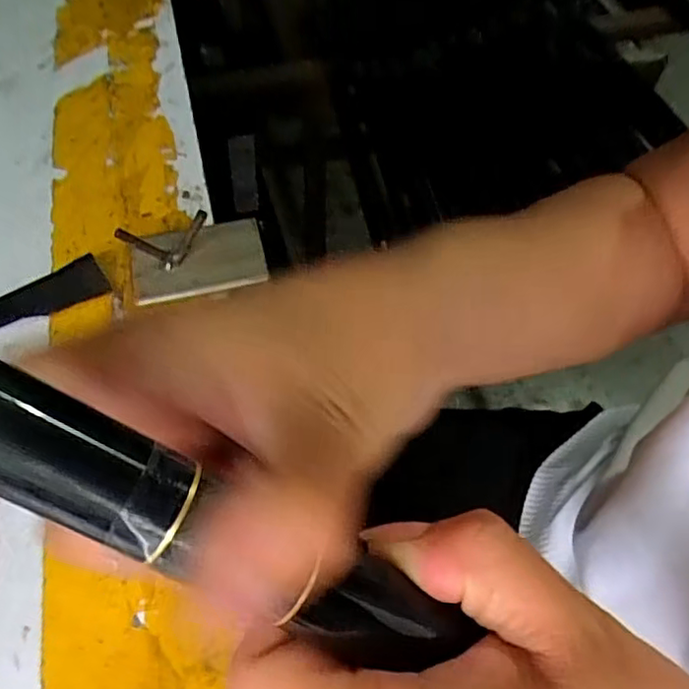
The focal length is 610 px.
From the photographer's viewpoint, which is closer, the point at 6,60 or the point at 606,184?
the point at 606,184

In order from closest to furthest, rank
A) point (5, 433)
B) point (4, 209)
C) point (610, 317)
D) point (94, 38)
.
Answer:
point (5, 433)
point (610, 317)
point (4, 209)
point (94, 38)

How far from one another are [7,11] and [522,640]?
637 millimetres

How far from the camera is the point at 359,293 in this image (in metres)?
0.168

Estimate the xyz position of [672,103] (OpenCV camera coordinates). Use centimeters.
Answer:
(47.9, -35.2, 88.4)

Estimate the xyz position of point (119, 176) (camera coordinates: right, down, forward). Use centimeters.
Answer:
(-16.2, -12.1, 43.6)

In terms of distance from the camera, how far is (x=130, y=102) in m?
0.481

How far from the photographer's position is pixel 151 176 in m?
0.434

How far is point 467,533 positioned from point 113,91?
48.1 centimetres

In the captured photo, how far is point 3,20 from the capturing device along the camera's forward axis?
0.532 metres

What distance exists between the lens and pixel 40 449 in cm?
10.7

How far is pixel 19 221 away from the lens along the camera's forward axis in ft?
1.365

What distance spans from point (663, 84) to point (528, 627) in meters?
0.941

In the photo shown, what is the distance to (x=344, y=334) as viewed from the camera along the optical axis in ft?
0.533

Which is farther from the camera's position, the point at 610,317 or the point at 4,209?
the point at 4,209

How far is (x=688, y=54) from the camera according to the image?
855 mm

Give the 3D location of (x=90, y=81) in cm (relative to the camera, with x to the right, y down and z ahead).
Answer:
(-20.6, -21.3, 48.9)

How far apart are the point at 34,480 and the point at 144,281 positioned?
0.292 m

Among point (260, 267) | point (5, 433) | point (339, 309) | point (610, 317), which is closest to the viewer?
point (5, 433)

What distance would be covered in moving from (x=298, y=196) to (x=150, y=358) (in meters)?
1.292

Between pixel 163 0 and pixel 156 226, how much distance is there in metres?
0.291

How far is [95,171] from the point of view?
0.440 metres

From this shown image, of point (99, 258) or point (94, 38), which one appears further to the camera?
point (94, 38)
